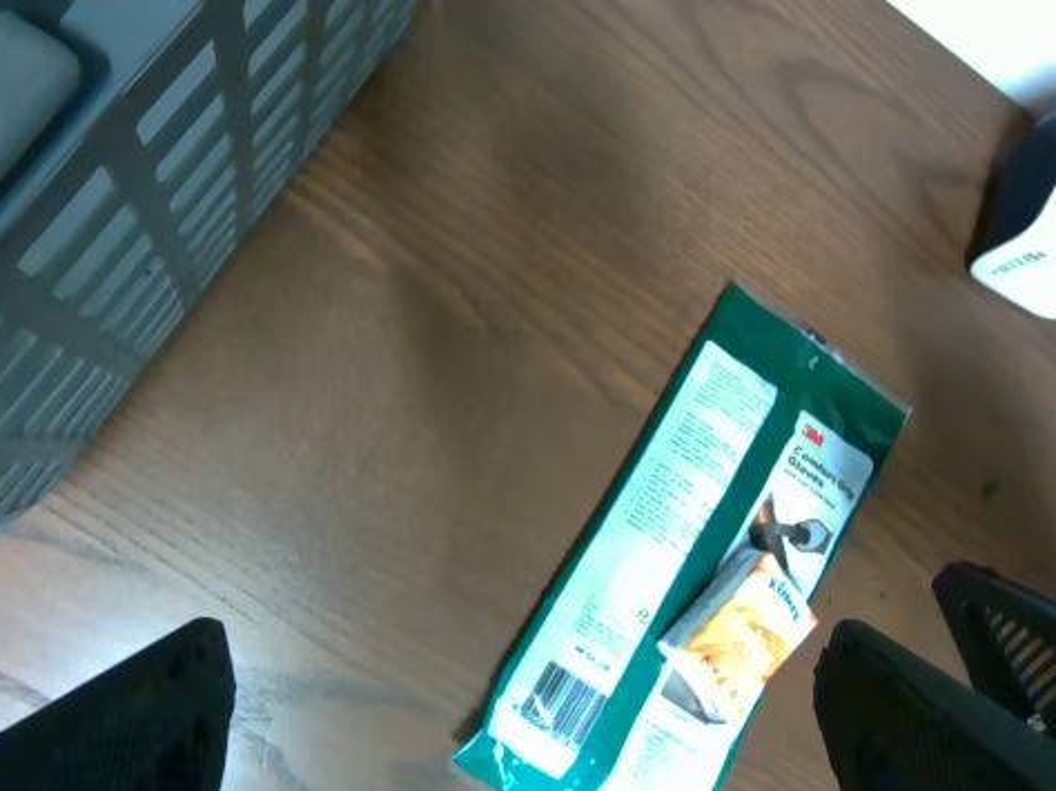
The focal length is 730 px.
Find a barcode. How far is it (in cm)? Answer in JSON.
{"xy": [560, 711], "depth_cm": 35.9}
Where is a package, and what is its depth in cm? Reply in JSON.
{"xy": [763, 444], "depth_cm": 41.0}
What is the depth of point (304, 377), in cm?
35.7
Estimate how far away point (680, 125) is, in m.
0.43
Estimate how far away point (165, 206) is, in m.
0.19
